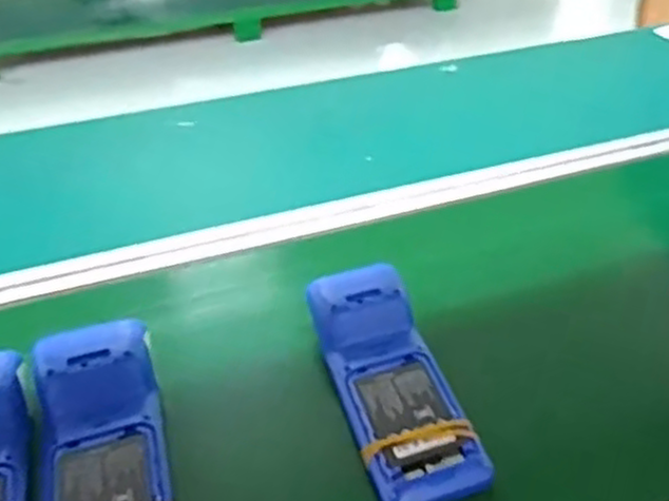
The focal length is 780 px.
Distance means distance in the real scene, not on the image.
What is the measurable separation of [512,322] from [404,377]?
32.9cm

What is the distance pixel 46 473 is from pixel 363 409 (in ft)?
0.726

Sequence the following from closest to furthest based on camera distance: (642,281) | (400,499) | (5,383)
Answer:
1. (400,499)
2. (5,383)
3. (642,281)

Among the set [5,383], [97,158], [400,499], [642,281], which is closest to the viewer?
[400,499]

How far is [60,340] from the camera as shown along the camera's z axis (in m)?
0.640

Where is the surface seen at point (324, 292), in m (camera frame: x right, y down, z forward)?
(-0.006, 0.035, 0.663)

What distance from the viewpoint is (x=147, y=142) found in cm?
105.2

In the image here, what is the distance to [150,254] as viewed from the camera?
86.4 centimetres

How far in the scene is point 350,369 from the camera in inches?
24.64

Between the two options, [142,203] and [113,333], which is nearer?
[113,333]

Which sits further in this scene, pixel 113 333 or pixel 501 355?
pixel 501 355

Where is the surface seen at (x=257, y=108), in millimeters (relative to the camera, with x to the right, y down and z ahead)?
(-96, -187, 1048)

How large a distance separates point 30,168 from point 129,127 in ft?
0.433

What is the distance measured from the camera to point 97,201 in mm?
1074

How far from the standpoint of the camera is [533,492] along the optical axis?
2.860ft

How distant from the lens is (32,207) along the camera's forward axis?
3.501ft

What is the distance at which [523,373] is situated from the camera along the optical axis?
0.896 m

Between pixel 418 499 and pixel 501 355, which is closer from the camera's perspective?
pixel 418 499

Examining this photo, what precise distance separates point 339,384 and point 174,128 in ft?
1.779

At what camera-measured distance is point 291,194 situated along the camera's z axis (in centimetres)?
110.0

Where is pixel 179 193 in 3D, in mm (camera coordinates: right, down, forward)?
(-200, -76, 1081)

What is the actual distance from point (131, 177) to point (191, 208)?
8.4 cm

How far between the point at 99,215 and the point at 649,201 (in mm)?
699
